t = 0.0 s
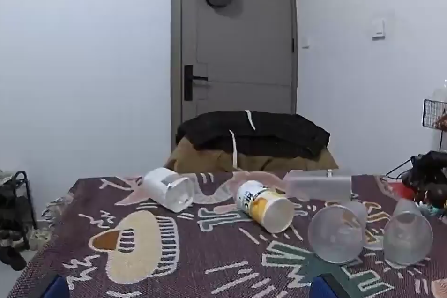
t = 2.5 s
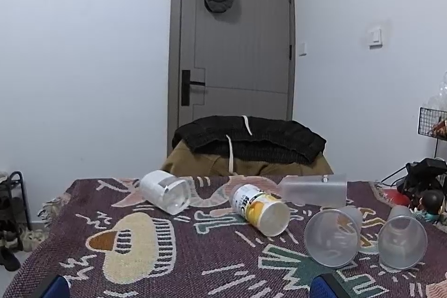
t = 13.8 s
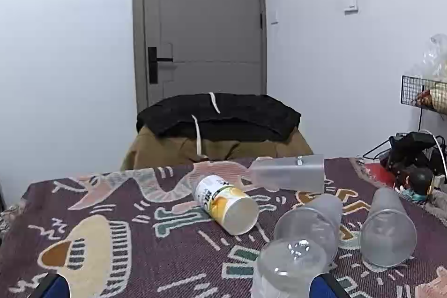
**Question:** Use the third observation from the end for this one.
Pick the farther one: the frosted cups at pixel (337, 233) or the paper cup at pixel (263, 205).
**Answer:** paper cup

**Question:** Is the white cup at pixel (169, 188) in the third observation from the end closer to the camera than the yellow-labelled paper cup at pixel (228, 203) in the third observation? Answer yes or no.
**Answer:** no

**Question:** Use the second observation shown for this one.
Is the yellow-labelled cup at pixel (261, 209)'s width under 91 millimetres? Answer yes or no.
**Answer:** yes

